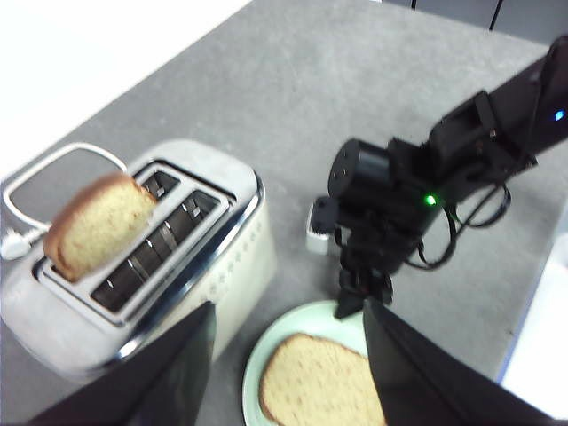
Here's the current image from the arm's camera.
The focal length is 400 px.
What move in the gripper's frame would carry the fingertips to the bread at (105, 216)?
Shift 0.172 metres left, 0.062 metres down and 0.243 metres forward.

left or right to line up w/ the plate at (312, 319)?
Easy: right.

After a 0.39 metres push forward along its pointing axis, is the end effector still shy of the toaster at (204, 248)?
No

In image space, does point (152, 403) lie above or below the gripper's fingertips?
In the image, point (152, 403) is below the gripper's fingertips.

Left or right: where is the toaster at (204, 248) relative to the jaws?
Left, that's it.

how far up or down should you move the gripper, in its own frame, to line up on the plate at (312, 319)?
Move 0.235 metres down.

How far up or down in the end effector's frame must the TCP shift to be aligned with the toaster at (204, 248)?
Move the gripper 0.089 metres down.

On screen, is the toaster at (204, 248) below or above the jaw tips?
The toaster at (204, 248) appears above the jaw tips in the picture.

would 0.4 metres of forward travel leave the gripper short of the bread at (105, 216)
No

